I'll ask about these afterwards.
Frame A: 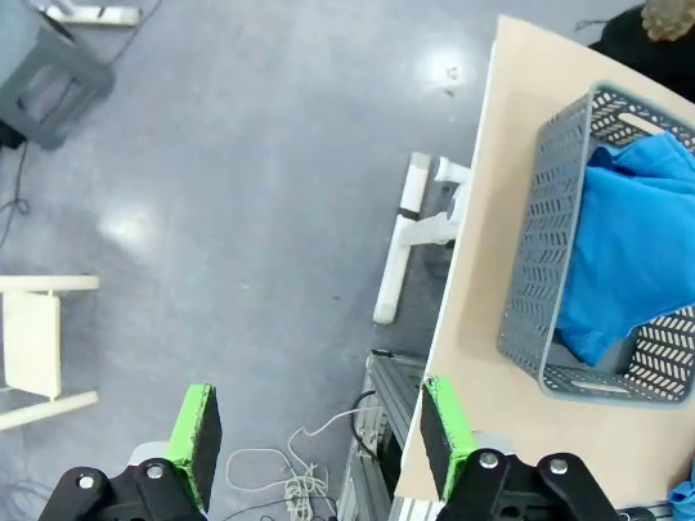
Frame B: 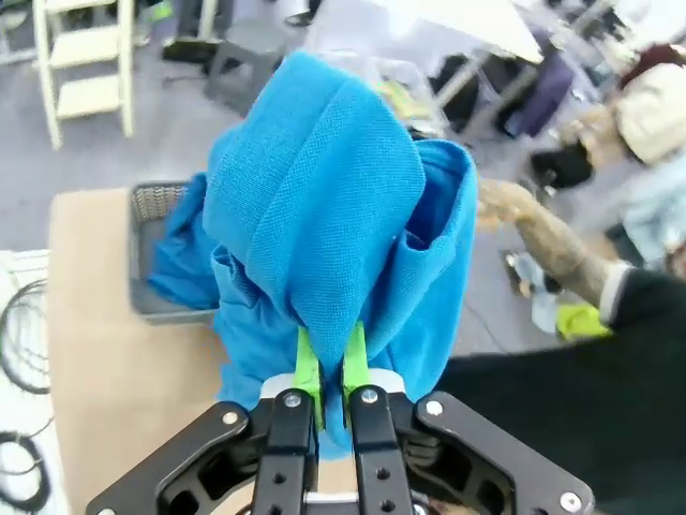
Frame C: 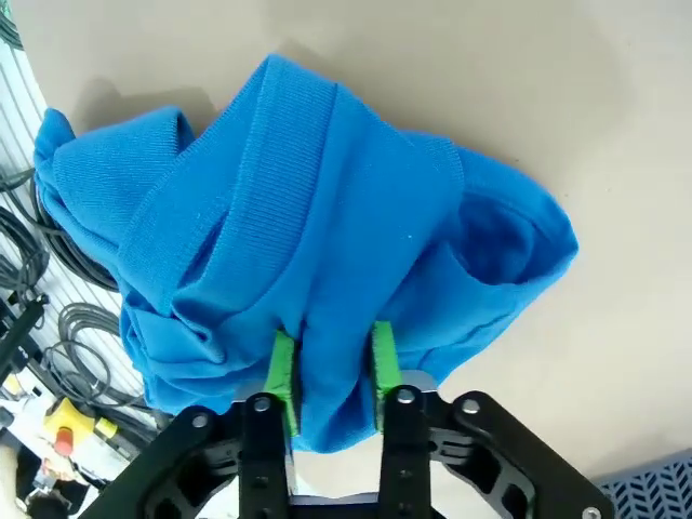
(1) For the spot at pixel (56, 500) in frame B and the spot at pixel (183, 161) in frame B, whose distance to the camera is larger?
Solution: the spot at pixel (183, 161) in frame B
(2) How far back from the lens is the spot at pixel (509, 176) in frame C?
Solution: around 0.4 ft
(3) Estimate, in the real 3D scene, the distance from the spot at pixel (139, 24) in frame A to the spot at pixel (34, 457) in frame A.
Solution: around 5.0 ft
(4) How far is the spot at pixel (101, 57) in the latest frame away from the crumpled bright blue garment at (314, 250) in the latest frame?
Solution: around 0.4 ft
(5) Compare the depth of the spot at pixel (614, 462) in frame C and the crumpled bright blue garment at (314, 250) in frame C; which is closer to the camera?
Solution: the crumpled bright blue garment at (314, 250) in frame C
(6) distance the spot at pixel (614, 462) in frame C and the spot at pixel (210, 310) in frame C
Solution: around 1.1 ft
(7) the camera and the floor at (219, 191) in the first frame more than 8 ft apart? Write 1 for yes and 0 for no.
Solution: 0
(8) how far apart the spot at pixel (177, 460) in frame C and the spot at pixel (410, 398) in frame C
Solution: around 0.2 ft
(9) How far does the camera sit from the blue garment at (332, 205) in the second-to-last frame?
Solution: around 0.4 ft
